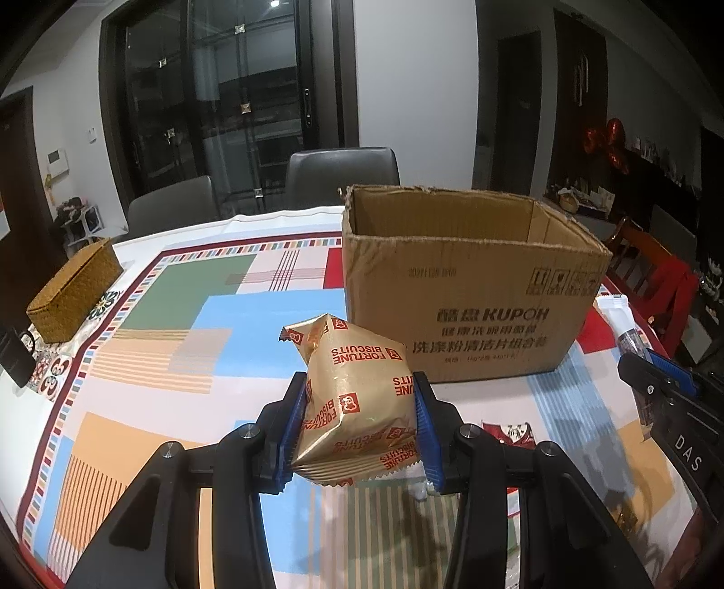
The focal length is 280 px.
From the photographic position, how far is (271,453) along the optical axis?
66mm

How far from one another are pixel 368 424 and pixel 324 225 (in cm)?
52.0

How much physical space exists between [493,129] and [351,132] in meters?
2.68

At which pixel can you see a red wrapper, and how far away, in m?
[509, 435], 0.190 m

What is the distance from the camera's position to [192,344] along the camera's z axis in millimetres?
306

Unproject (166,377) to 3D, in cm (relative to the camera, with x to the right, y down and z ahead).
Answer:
(-22.8, 8.2, 26.6)

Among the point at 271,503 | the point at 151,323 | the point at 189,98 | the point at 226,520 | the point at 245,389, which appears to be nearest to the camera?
the point at 226,520

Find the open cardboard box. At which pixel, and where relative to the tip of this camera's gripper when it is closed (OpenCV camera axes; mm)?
[471, 290], offset (79, -47, 52)

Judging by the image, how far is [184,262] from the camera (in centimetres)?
48.2

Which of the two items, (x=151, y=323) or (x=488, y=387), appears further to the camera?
(x=151, y=323)

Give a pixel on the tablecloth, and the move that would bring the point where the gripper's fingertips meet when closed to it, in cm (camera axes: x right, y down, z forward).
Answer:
[150,354], offset (-27.8, 2.6, 16.1)

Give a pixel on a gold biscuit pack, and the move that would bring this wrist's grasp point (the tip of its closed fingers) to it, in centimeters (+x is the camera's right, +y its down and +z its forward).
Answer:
(358, 399), offset (0.0, -0.6, -4.7)

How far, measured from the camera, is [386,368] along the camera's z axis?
9.5 cm

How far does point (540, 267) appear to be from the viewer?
0.17 m

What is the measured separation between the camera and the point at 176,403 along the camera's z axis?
0.788 feet

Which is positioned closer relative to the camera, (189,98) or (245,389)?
(245,389)

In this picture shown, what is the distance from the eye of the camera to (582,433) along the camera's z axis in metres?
0.19

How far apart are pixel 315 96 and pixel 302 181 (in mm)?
656

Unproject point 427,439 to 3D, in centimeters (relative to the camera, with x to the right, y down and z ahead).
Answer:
(2.1, 4.0, 7.7)

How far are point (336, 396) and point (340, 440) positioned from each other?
14mm

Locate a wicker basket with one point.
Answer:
(73, 292)

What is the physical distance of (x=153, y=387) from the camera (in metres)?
0.25
